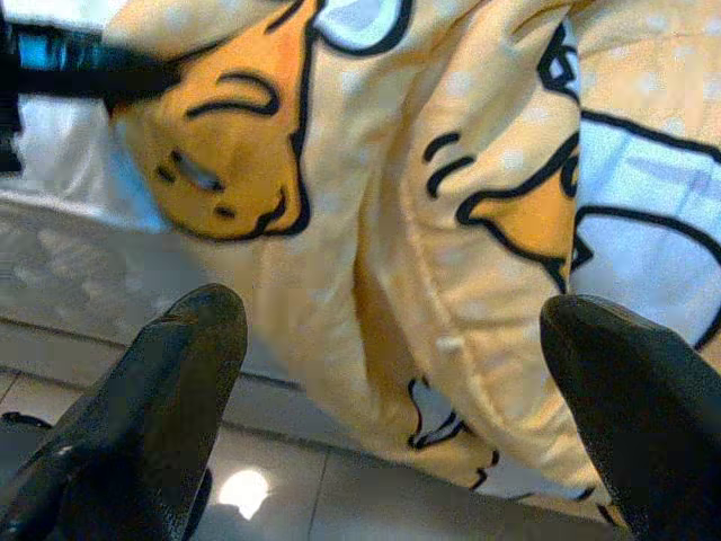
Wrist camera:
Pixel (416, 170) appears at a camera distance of 18.5 cm.
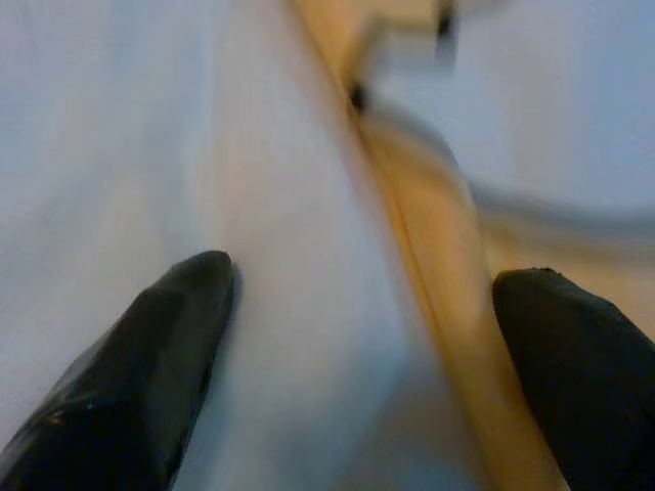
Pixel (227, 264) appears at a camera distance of 10.2 cm.
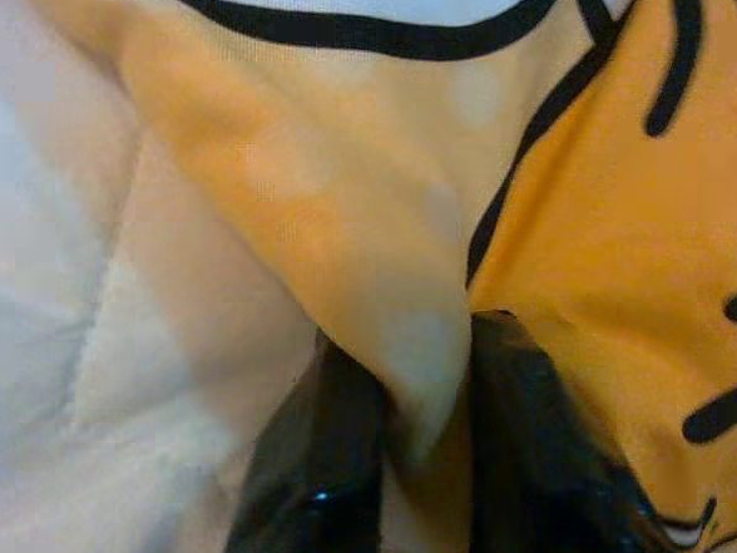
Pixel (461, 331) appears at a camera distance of 7.8 cm.
